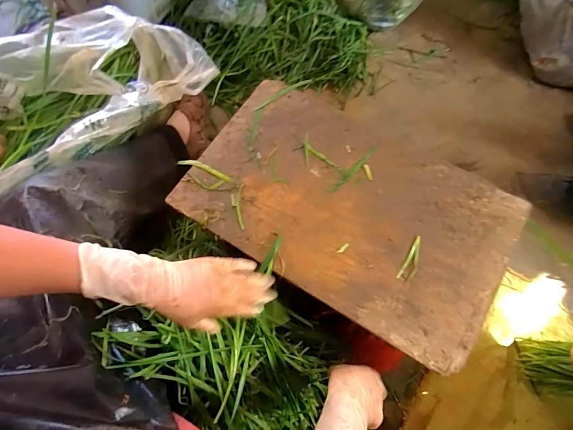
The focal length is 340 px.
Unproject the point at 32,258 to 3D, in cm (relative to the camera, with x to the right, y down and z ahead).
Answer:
(-23.8, 4.1, 31.7)

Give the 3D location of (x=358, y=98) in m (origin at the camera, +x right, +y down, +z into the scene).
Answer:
(0.219, -0.351, 1.025)

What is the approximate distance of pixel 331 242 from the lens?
500mm

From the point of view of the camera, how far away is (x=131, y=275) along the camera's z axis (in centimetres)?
36.2

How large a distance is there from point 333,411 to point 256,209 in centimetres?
28.6

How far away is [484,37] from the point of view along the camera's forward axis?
1.161 m

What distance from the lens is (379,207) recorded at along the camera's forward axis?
52.1 centimetres

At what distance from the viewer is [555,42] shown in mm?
985

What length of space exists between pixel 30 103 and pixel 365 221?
2.212 ft

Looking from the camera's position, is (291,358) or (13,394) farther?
(291,358)

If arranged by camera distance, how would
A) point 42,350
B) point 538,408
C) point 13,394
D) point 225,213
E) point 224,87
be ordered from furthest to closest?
1. point 224,87
2. point 538,408
3. point 225,213
4. point 42,350
5. point 13,394

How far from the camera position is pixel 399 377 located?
0.723 metres

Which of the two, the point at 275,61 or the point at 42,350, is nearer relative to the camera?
the point at 42,350

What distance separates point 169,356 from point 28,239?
24.6 centimetres

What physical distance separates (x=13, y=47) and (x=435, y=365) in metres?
0.914

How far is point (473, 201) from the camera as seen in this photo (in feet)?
1.712

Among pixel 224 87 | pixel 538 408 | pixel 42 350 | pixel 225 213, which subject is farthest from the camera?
pixel 224 87

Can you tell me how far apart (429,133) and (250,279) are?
2.540 feet

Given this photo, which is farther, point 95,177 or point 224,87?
point 224,87

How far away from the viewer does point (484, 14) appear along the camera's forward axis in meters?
1.208

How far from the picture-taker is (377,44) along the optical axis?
112.5cm

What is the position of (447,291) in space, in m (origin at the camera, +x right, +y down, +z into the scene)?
(0.227, 0.108, 0.476)

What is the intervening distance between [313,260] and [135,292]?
0.787 ft
